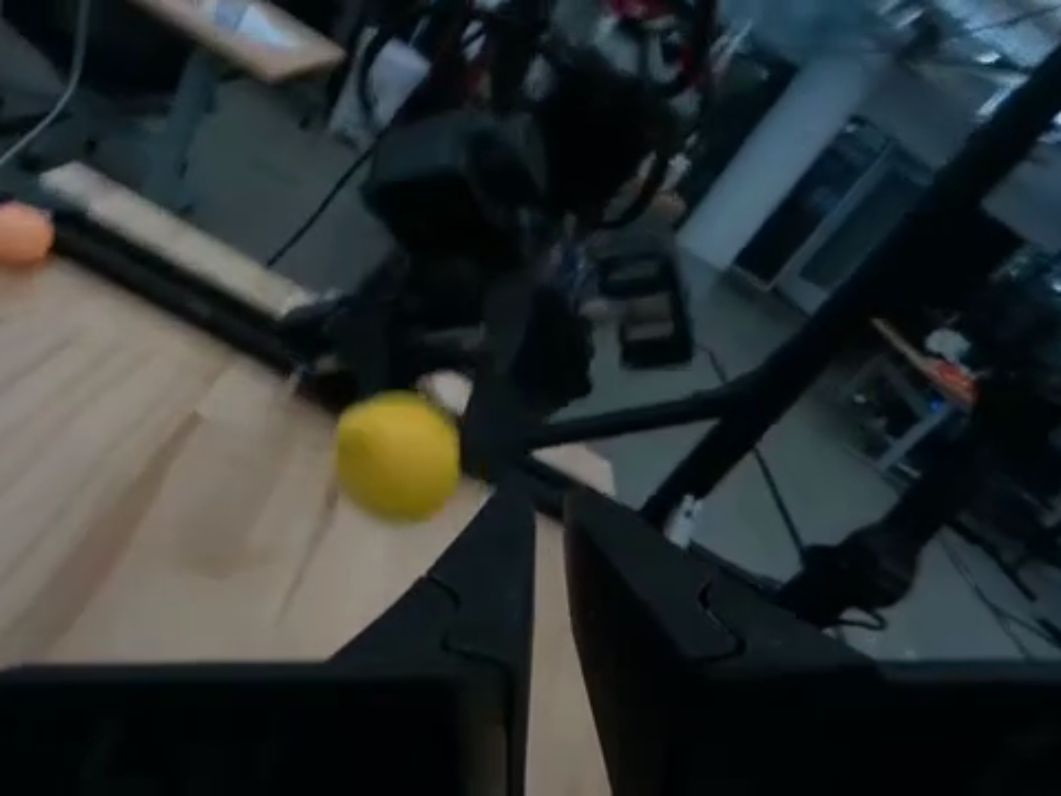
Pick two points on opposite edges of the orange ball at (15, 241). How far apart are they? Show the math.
True span ≈ 5.6 cm
Opposite edges: (15, 204), (15, 268)
Apparent span = 268 − 204 = 64 px
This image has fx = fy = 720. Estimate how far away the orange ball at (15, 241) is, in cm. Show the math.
Distance from the camera = focal length × true span / apparent span = 720 × 5.6 / 64 = 63.0 cm
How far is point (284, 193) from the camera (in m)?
3.247
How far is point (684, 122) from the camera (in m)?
0.317
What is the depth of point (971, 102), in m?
4.867
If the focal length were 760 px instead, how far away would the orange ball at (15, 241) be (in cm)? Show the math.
Distance from the camera = focal length × true span / apparent span = 760 × 5.6 / 64 = 66.5 cm
